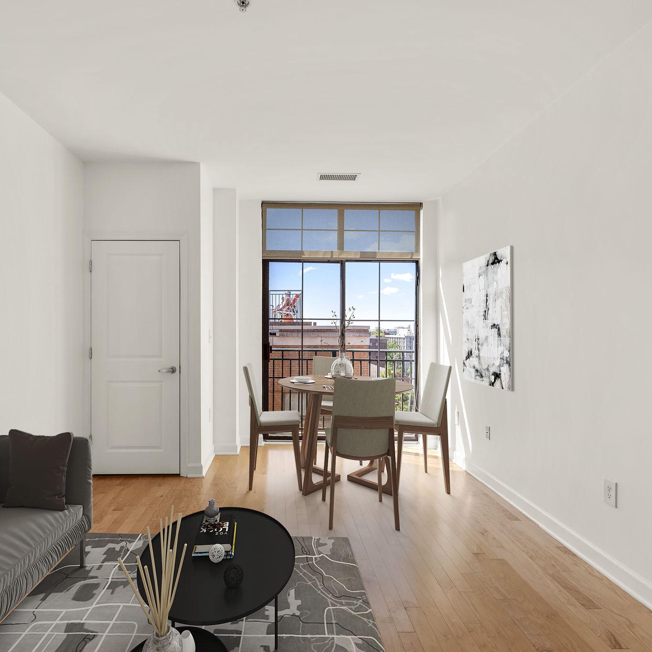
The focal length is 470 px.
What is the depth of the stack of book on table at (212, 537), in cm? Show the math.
Endpoints: (196, 537), (235, 537)
Physical size ≈ 18.1 cm
Size in the image = 235 - 196 = 39 px
Distance from the camera = focal length · physical size / size in the image = 470 · 18.1 / 39 = 218.1 cm
